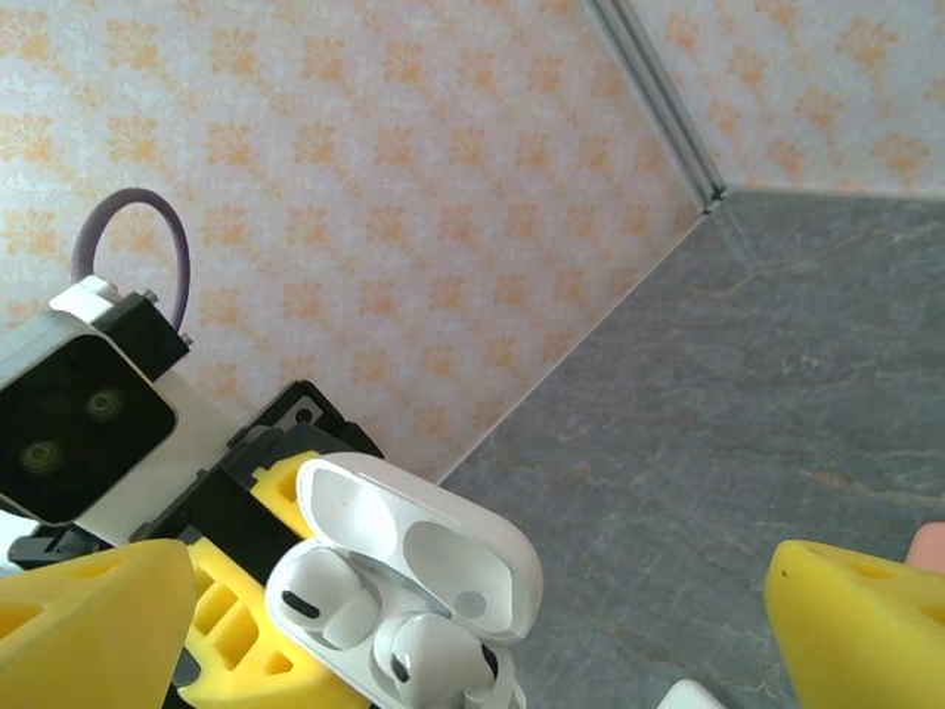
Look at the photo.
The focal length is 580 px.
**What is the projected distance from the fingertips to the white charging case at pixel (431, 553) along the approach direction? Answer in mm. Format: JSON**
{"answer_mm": 14}

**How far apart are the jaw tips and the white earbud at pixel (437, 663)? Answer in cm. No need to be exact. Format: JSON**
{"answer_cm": 2}

